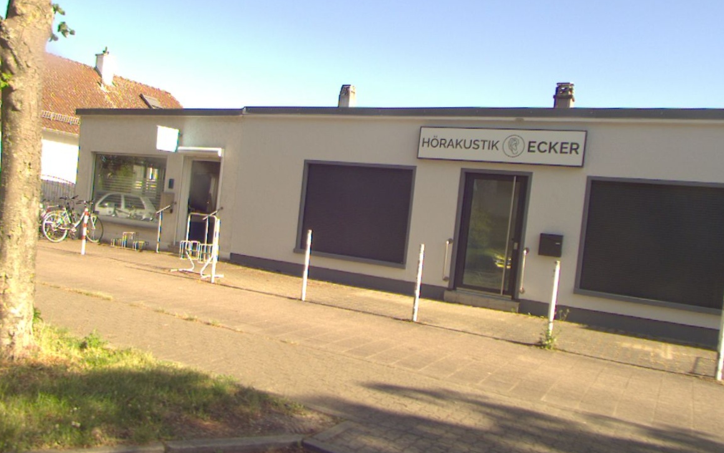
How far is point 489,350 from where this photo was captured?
7647 mm

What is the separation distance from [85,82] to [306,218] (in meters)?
16.1

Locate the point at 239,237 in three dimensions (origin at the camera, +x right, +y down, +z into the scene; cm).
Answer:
(-285, 25, 1406)

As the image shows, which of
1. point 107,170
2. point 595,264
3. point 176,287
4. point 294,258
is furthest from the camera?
point 107,170

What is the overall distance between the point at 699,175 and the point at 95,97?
71.2ft

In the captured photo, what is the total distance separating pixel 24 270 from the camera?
441 centimetres

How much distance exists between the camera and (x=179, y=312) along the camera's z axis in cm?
793

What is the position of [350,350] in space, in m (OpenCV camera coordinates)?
(-0.14, 1.33, 6.80)

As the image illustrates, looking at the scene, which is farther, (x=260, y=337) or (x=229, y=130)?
(x=229, y=130)

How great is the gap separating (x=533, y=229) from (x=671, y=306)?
244 cm

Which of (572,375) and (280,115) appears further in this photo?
(280,115)

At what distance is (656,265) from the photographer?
405 inches

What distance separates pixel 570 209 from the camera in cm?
1086

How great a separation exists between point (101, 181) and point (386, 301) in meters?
9.83

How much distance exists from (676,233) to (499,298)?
118 inches

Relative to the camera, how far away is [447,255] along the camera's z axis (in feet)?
38.3

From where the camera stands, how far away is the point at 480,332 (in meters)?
8.84

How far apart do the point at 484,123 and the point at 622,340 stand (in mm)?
4352

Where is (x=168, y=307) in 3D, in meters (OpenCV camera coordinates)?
(-2.60, 1.05, 8.07)

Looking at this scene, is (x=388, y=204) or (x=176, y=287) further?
(x=388, y=204)

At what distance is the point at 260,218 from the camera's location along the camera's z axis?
13.8m

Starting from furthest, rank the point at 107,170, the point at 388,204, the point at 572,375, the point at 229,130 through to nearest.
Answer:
the point at 107,170
the point at 229,130
the point at 388,204
the point at 572,375

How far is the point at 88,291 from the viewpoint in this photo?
28.4ft
